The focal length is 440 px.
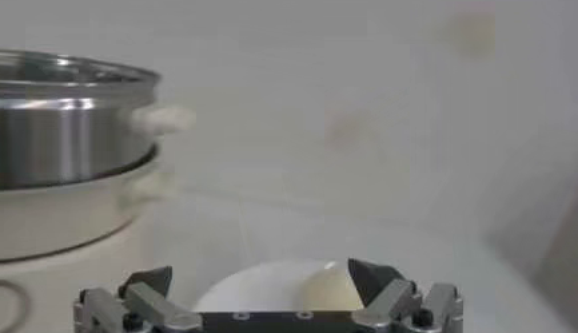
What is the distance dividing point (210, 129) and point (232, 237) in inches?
7.24

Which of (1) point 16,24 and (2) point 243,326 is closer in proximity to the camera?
(2) point 243,326

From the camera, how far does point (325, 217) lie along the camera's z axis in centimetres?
75.0

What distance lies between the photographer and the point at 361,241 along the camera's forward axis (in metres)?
0.696

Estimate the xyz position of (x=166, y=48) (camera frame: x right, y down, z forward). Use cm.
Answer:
(-20.2, -19.2, 70.2)

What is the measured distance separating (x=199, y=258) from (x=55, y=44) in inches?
17.39

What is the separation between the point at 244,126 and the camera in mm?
719

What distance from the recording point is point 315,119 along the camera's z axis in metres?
0.716

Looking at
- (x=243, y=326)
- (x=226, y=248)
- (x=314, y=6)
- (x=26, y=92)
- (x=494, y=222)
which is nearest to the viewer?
(x=243, y=326)

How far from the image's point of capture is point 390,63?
2.295ft

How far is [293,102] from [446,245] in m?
0.335

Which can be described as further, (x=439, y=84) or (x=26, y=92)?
(x=439, y=84)

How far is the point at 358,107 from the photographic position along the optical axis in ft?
2.338

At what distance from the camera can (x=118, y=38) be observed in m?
0.697

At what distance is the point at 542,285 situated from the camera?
30.14 inches

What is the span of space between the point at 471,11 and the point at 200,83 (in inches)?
16.76

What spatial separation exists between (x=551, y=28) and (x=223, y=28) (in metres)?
0.491

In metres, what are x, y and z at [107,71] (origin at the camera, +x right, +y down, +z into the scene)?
(-0.194, -0.101, 0.450)

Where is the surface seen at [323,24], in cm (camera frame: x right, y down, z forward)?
(5.1, -21.8, 68.8)

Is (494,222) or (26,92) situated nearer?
(26,92)

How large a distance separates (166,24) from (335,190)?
1.267 feet

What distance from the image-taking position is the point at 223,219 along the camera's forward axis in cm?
71.6

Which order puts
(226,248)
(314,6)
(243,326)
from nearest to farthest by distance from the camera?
(243,326) < (226,248) < (314,6)
